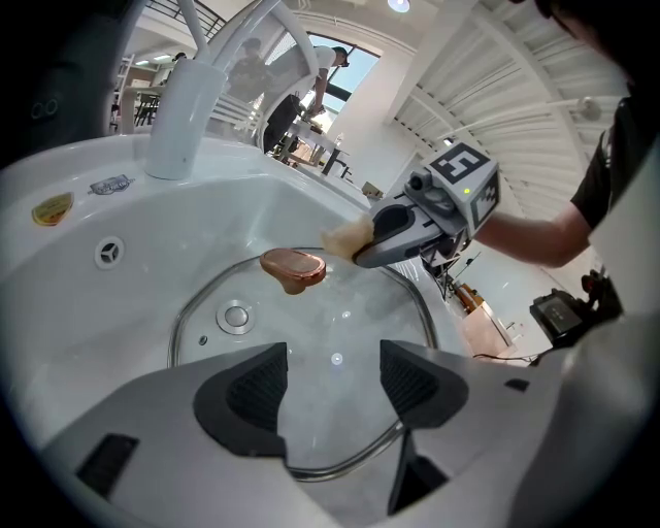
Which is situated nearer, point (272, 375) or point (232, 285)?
point (272, 375)

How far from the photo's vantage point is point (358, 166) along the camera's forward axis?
3.688 metres

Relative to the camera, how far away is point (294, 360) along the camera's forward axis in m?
0.208

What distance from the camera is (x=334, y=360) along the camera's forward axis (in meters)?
0.232

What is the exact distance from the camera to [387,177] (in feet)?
12.340

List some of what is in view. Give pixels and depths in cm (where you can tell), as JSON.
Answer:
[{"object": "glass", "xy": [309, 330]}, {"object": "white faucet", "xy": [190, 102]}, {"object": "drain", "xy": [237, 317], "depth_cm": 21.5}]

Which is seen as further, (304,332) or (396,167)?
(396,167)

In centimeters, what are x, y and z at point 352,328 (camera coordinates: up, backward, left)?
(-12.4, -27.9, -4.0)

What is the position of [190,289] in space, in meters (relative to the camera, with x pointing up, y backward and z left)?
(-0.036, -0.172, 0.198)

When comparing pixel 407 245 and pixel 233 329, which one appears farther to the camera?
pixel 233 329

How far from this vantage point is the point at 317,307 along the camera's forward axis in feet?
0.951

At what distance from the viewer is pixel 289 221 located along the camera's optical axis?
31.2cm

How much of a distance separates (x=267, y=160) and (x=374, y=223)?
0.292 metres

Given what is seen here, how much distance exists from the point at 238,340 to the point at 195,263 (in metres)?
0.126

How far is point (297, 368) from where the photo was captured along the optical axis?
0.658 ft

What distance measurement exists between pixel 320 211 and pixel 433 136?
14.549ft

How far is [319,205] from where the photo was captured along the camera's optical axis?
30.2 centimetres

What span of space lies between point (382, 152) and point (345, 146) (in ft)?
3.116
